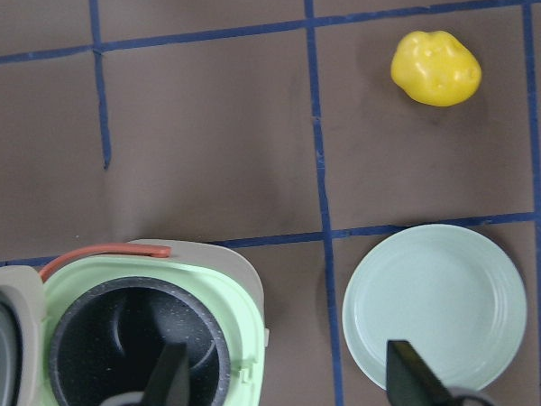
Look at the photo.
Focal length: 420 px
The gap between the jaw tips and the green plate seen at (437,287) is about 0.365 meters.
